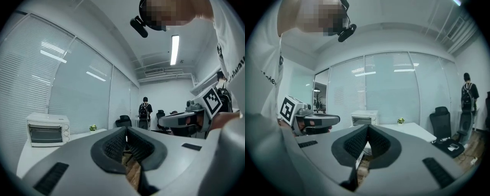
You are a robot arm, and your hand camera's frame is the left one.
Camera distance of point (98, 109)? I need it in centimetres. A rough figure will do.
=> About 112 centimetres from the camera.
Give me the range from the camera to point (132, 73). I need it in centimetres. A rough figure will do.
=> 264 centimetres, roughly.
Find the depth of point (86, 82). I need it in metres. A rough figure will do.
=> 0.95 metres or so.
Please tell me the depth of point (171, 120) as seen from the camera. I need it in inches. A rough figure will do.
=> 5 inches from the camera.
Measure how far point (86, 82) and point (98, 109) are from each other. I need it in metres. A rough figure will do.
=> 0.52 metres or so.
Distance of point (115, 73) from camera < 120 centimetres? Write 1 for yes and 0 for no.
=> 0
